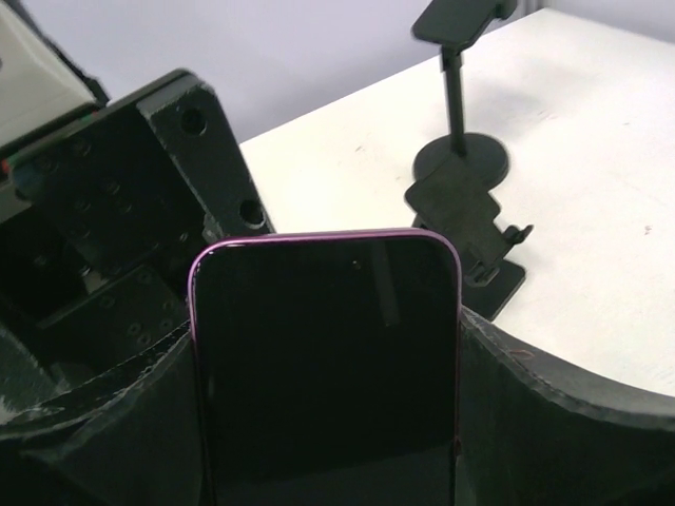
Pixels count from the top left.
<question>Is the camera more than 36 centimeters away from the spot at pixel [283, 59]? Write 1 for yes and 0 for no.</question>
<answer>1</answer>
